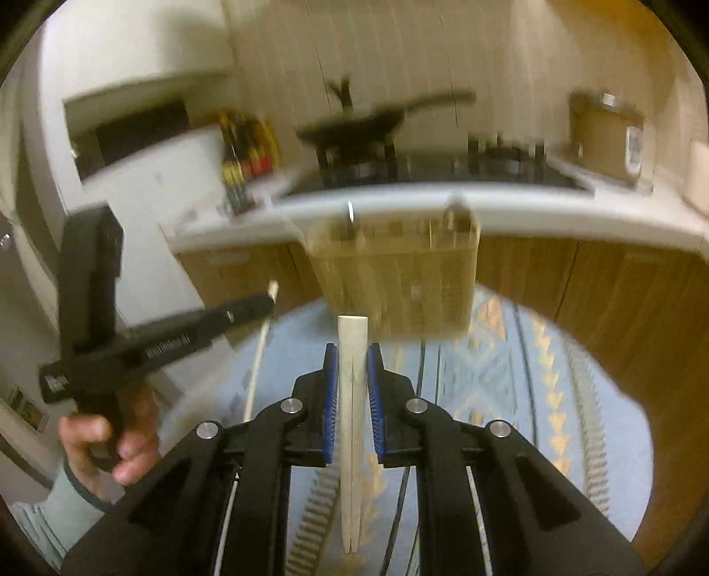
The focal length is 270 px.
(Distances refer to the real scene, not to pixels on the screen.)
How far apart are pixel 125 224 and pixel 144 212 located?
0.071 metres

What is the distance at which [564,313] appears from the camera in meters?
0.489

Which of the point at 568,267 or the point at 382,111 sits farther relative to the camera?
the point at 382,111

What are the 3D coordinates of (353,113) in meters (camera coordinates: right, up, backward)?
(0.000, 0.397, -0.529)

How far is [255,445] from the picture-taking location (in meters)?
0.060

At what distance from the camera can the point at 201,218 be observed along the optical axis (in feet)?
2.244

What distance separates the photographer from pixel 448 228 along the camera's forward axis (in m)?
0.305

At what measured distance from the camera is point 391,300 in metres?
0.313

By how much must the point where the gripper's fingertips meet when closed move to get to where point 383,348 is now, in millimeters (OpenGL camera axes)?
(39, -42, -224)

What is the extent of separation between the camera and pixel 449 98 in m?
0.466

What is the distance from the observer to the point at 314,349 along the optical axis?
380 millimetres

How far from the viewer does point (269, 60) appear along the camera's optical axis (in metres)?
0.757

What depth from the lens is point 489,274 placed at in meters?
0.486

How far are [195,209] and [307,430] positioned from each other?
87.4 centimetres

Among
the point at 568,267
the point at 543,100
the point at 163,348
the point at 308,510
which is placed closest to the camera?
the point at 163,348

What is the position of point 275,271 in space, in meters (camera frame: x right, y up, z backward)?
(-0.184, 0.040, -0.629)

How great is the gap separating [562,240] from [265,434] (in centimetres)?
54.7

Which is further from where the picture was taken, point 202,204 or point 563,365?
point 202,204

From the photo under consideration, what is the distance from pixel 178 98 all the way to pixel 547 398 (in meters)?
1.504

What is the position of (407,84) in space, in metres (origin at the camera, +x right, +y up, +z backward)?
(0.186, 0.710, -0.745)

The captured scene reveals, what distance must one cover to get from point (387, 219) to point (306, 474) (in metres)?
0.307

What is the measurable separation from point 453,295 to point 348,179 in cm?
44.4

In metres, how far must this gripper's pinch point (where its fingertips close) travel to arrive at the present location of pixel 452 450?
0.075

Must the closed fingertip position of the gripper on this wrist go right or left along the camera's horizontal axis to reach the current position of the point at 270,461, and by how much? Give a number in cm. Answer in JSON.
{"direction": "left", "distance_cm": 2.1}

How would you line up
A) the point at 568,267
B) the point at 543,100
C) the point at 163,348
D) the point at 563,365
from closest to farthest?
1. the point at 163,348
2. the point at 563,365
3. the point at 568,267
4. the point at 543,100

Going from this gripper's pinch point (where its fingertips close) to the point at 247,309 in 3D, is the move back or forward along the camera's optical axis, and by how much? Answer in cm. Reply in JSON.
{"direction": "forward", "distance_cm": 5.4}

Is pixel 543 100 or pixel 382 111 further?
pixel 543 100
